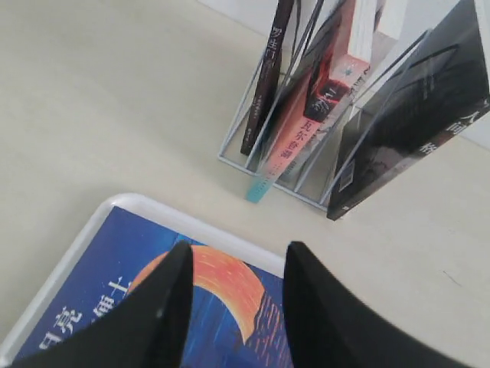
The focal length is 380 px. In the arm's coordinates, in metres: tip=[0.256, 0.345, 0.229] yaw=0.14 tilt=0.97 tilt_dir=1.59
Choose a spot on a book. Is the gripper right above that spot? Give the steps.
Book: pixel (441, 93)
Spot straight below the gripper: (187, 367)
Error right in the image ≈ 0.177 m
Error up in the image ≈ 0.182 m
Image right, in the arm's axes = (cos(yaw), sin(yaw)) = (cos(0.14), sin(0.14)) = (0.990, 0.140)
Image up, in the arm's axes = (-sin(yaw), cos(yaw)) = (-0.140, 0.990)
Move = error right * image right + error up * image up = 0.177 * (0.990, 0.140) + 0.182 * (-0.140, 0.990) = (0.150, 0.205) m
Target = tip + move = (0.256, 0.345) + (0.150, 0.205) = (0.406, 0.550) m
Distance to move = sqrt(0.150^2 + 0.205^2) = 0.254 m
Lined up (within 0.02 m)? 0.254 >= 0.02, so no
